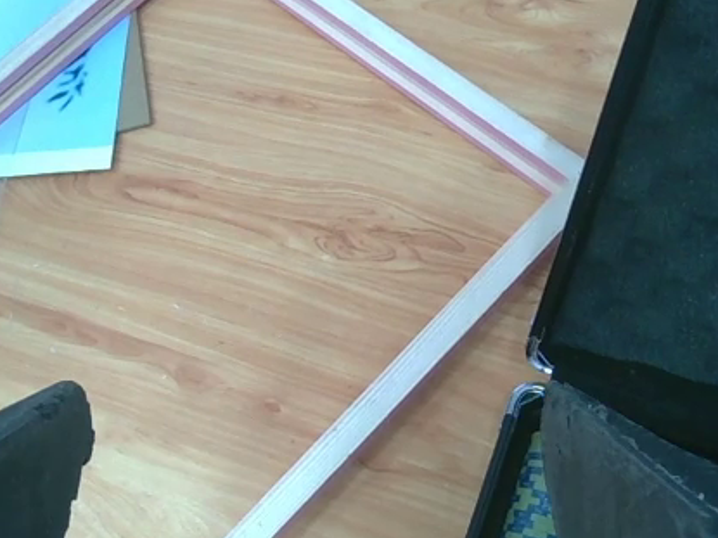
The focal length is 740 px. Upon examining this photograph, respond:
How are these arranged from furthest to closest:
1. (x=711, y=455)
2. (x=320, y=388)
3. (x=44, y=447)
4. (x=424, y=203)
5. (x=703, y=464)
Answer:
(x=424, y=203)
(x=320, y=388)
(x=711, y=455)
(x=44, y=447)
(x=703, y=464)

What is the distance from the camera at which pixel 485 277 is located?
0.387 m

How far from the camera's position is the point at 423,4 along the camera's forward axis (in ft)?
1.579

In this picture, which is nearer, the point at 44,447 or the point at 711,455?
the point at 44,447

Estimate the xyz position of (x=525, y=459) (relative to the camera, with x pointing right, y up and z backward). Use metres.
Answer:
(0.076, -0.087, -0.336)

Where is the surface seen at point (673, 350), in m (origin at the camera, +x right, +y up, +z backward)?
(0.134, -0.035, -0.318)

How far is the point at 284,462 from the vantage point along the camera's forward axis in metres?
0.372

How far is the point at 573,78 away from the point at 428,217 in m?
0.123

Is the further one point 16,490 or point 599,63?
point 599,63

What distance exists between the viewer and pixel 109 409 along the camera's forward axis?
39.3 centimetres

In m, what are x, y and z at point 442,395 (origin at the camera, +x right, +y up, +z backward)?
(0.042, -0.065, -0.378)

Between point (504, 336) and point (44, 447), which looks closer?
point (44, 447)

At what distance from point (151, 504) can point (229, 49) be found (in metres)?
0.286

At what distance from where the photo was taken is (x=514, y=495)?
1.057 feet

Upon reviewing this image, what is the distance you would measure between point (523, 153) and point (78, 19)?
0.297 m

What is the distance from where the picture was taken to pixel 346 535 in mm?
354

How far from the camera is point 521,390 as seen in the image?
34.0 centimetres

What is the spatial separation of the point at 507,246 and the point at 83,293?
0.787 ft

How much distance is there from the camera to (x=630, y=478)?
0.100 meters

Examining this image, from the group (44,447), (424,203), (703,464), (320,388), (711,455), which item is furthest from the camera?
(424,203)

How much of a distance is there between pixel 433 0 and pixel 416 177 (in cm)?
12.8

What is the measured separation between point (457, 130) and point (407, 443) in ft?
0.603

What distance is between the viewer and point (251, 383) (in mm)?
391
